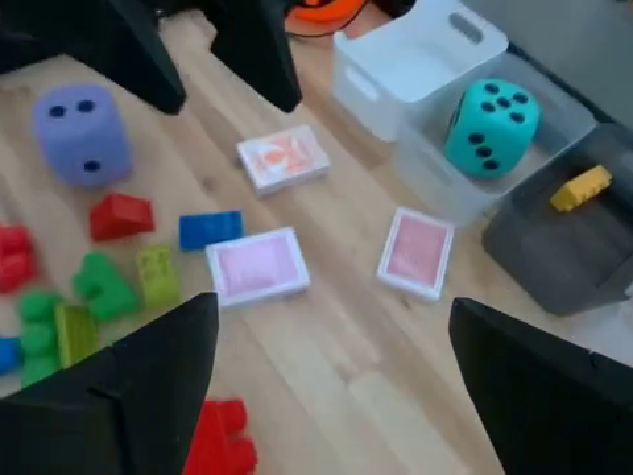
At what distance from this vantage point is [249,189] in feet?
1.612

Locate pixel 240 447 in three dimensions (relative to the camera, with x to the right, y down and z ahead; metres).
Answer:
(-0.061, 0.170, 0.340)

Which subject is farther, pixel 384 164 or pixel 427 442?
pixel 384 164

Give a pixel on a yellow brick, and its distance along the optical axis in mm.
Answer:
(583, 188), 501 mm

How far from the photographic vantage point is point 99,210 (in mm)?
432

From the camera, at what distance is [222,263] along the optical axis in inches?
16.58

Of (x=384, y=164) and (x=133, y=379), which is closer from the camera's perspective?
(x=133, y=379)

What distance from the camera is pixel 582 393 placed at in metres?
0.066

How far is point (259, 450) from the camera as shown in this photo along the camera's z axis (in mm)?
364

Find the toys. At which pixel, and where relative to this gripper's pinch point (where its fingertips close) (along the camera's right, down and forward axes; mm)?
(158,276), offset (-157, 19, 297)

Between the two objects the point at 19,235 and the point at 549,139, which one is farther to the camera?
the point at 549,139

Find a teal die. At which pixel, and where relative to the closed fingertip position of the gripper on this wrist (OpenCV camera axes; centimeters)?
(493, 112), offset (18.6, -15.4, 36.2)

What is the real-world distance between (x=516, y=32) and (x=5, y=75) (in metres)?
0.688

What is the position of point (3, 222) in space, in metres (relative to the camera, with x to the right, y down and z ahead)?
(-0.331, -0.016, 0.433)

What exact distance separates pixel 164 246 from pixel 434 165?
0.289 metres

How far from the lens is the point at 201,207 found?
1.548ft

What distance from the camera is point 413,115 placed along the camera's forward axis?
0.501 metres

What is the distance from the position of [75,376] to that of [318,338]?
1.202ft

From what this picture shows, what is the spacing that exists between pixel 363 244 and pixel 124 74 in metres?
0.350

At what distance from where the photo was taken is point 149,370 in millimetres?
66
